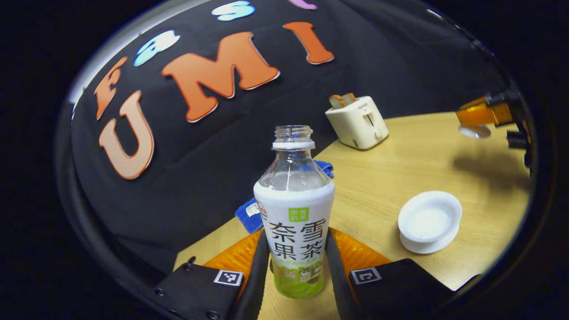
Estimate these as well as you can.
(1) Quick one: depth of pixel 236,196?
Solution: 58.5 cm
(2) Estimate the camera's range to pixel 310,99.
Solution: 57.3 cm
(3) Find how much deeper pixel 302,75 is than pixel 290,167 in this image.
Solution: 42.1 cm
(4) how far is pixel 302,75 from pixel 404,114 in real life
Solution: 55.6 cm
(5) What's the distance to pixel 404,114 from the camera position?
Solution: 61.4 cm
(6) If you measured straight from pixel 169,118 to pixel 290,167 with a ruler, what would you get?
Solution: 57.3 cm
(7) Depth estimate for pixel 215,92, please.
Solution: 49.3 cm
